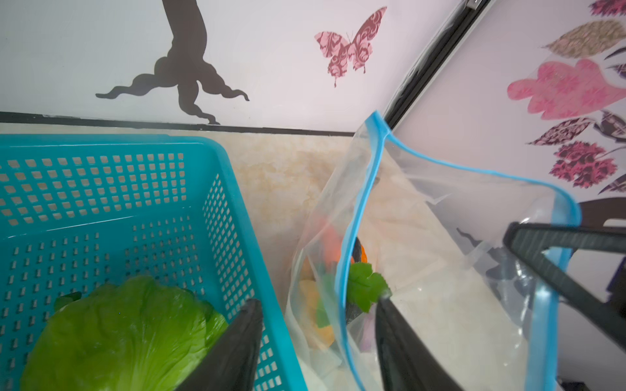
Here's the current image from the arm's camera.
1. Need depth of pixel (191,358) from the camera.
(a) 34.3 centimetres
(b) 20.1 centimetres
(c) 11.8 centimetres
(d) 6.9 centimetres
b
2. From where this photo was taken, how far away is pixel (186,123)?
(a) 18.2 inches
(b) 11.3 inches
a
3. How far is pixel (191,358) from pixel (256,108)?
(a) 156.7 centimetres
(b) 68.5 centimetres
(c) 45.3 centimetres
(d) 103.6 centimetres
c
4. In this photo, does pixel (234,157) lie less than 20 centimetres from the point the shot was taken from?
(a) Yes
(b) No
b
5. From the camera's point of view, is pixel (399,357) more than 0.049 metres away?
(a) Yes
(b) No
a
